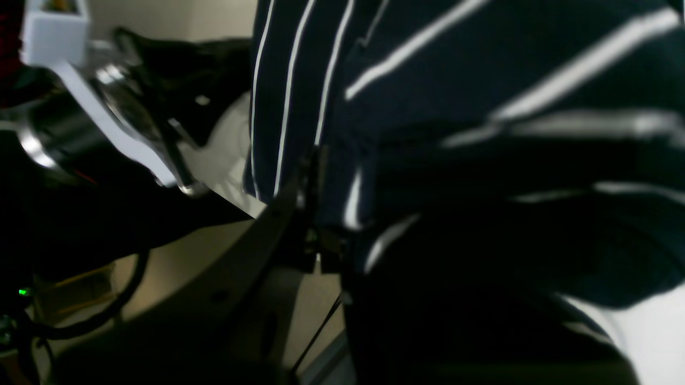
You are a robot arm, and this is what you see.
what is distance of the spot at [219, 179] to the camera Roughly 355 millimeters
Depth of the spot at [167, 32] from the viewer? Roughly 354 millimeters
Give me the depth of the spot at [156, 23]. Roughly 363 millimeters
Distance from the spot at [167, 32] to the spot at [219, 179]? Roughly 190 millimeters
